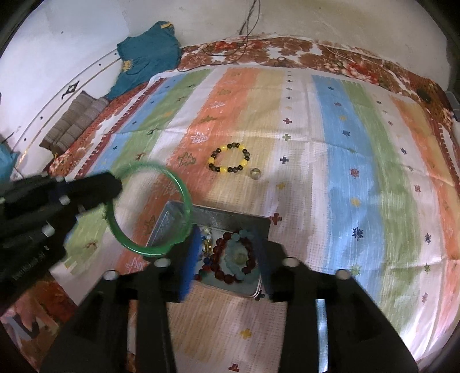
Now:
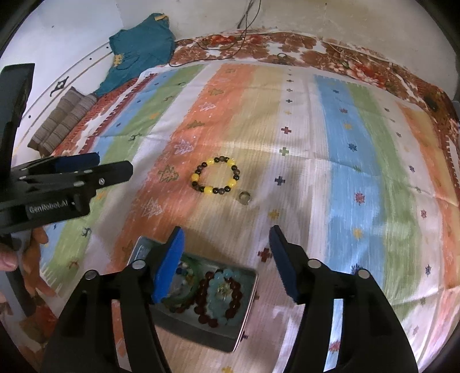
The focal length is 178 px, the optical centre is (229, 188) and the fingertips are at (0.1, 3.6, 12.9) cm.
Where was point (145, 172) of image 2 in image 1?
[165, 159]
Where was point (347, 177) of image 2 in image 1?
[343, 156]
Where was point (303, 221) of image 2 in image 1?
[306, 191]
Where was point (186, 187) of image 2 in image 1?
[203, 169]
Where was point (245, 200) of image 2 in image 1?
[256, 176]
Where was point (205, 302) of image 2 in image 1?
[223, 261]
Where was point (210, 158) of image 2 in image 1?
[223, 145]
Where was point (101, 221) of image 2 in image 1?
[122, 203]
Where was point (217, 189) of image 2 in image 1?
[231, 168]
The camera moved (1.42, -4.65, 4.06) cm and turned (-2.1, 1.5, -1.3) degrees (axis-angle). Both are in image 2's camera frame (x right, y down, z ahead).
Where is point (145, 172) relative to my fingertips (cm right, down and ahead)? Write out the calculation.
Same point in image 1: (165, 159)
Lens distortion: small
With the camera's turn undone = (165, 159) rotated by (2.1, -1.5, 1.3) degrees = (160, 150)
Disparity in y = 150 − 172 = -22 px
Pixels from centre = 150 − 188 = -38 px
Depth = (focal length × move down − pixels from centre × move ahead) ÷ disparity = (178 × (-4.65) − (-38) × 4.06) ÷ (-22) = (-827.7 − (-154.28)) ÷ (-22) = -673.42 ÷ (-22) = 30.6 cm
Right of the camera ≈ -15.9 cm
Down from the camera ≈ -3.0 cm
Offset = (right, down, depth) − fingertips = (-15.9, -3.0, 30.6) − (0.1, 3.6, 12.9) = (-16.0, -6.6, 17.7) cm
If I closed now, would that point be between the fingertips? no
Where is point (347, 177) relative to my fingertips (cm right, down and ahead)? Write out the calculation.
Same point in image 1: (343, 156)
Lens distortion: too large to triangulate
Depth by eye ≈ 23.8 cm
Right of the camera ≈ 18.8 cm
Down from the camera ≈ -1.8 cm
Offset = (right, down, depth) − fingertips = (18.8, -1.8, 23.8) − (0.1, 3.6, 12.9) = (18.7, -5.4, 10.9) cm
If I closed now, would that point be between the fingertips? no
